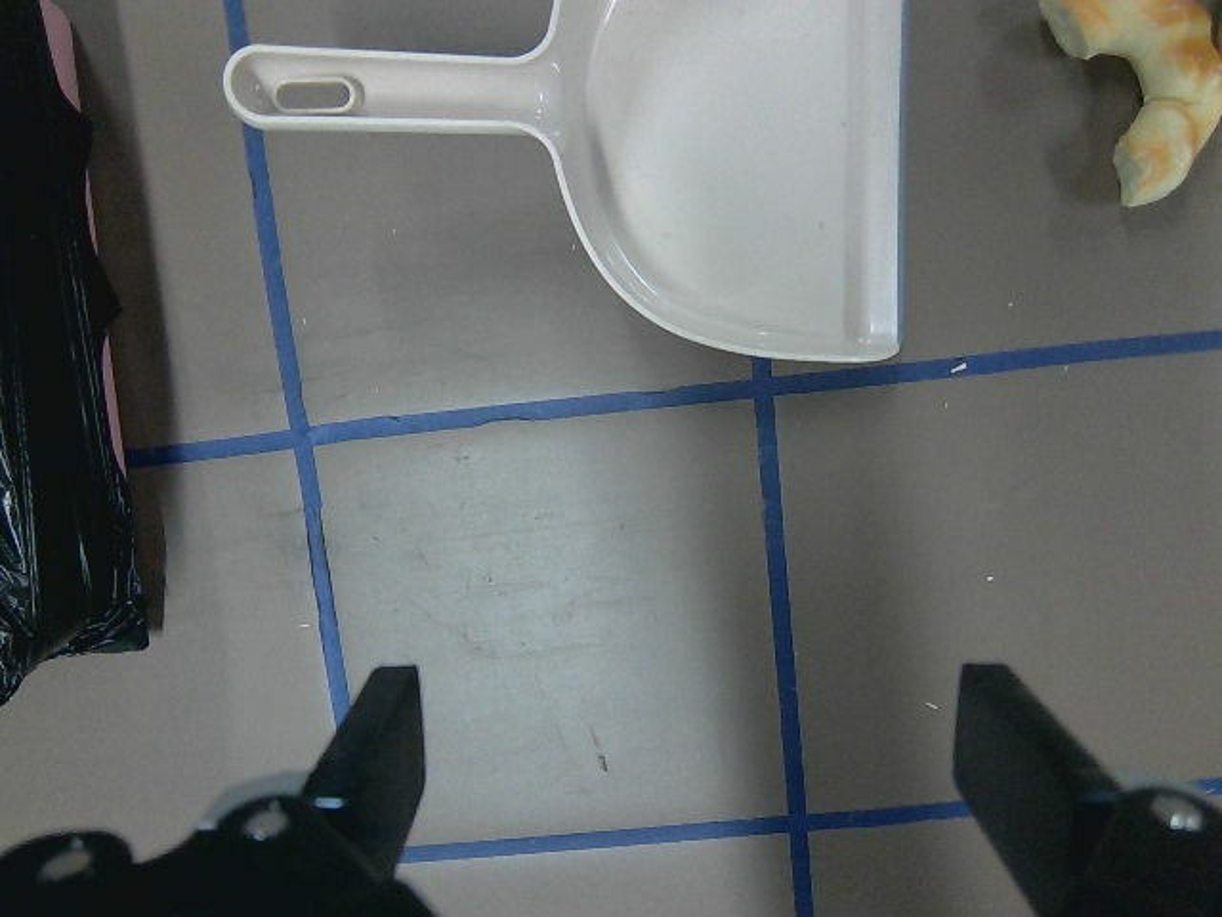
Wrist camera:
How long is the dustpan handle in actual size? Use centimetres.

13.0

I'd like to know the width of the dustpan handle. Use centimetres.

3.1

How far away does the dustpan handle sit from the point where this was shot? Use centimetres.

35.4

